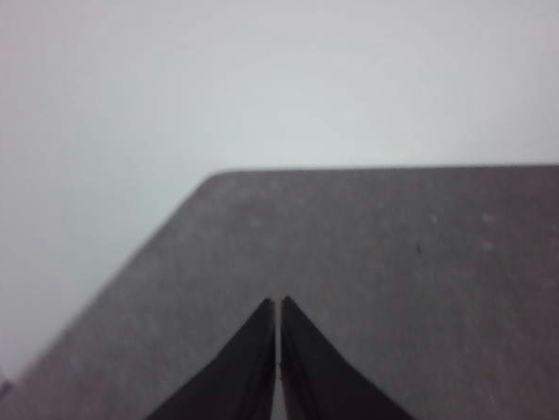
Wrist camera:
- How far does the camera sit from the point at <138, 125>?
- 750mm
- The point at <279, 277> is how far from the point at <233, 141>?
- 358mm
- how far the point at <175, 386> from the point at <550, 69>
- 660mm
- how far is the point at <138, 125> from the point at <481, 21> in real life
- 570mm
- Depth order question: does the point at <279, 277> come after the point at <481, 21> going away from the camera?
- No
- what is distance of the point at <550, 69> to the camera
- 628mm
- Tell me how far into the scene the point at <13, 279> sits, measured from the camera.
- 893mm
